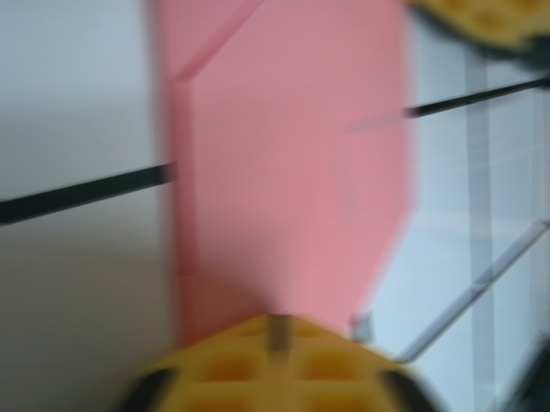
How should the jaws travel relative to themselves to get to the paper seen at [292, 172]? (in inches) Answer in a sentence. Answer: I'd say 0.2 inches right, 1.5 inches up and 0.8 inches forward.
